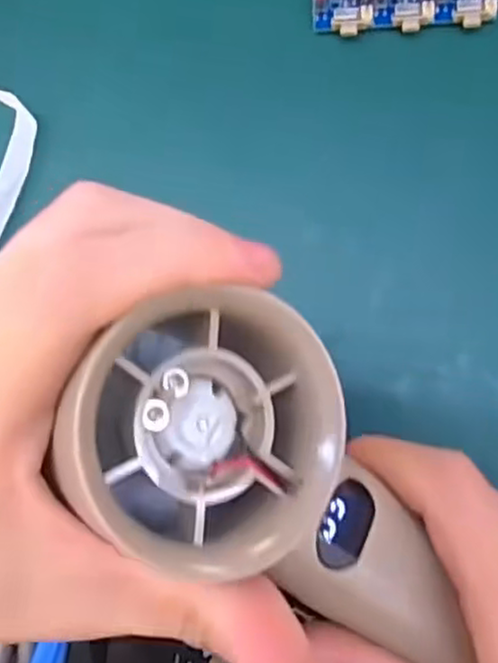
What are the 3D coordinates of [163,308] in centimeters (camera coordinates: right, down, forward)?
(-1.7, -0.5, 14.2)

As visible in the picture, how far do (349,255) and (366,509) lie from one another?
10.7 centimetres

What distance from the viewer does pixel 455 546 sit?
0.543ft

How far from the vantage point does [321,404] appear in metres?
0.16

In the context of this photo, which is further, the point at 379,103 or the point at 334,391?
the point at 379,103

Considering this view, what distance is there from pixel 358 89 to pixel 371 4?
0.03m

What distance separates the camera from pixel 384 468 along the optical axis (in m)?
0.18

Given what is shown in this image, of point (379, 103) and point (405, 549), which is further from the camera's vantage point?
point (379, 103)

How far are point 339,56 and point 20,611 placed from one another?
8.21 inches

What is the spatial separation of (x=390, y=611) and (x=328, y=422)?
51 millimetres

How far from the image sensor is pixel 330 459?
0.503 feet

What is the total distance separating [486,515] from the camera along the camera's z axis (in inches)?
6.48

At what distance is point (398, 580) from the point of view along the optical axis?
0.17 m

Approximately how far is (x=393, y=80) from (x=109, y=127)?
109 millimetres

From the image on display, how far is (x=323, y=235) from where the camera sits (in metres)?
0.25

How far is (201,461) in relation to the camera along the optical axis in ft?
0.49

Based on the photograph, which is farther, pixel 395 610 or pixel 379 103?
pixel 379 103

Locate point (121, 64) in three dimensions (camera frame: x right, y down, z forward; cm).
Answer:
(-5.0, -10.4, 26.8)

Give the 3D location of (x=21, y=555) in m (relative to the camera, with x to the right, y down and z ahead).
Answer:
(-0.049, 0.048, 0.155)

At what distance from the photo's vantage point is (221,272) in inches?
5.39
